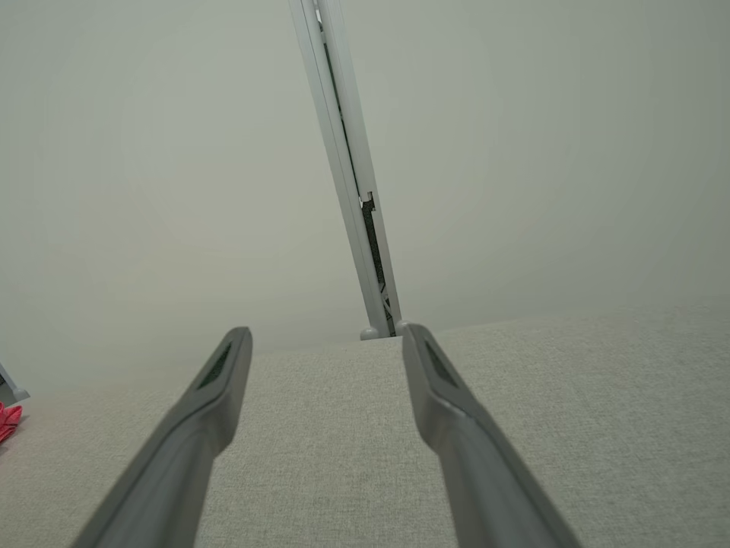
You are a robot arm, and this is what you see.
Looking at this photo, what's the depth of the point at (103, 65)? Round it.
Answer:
About 0.61 meters from the camera.
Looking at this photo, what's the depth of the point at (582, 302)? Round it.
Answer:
About 0.71 meters from the camera.
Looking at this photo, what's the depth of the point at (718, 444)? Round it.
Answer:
About 0.24 meters from the camera.
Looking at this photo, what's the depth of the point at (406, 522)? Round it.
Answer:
About 0.22 meters from the camera.
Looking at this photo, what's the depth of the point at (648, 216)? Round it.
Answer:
About 0.66 meters from the camera.
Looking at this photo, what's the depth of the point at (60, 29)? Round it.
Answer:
About 0.59 meters from the camera.
